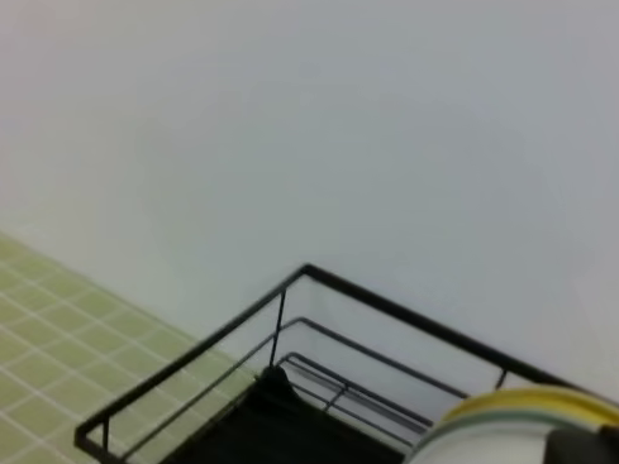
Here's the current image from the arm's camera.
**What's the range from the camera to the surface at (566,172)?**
0.556 m

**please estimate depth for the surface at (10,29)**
0.750 m

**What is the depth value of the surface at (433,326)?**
0.655 m

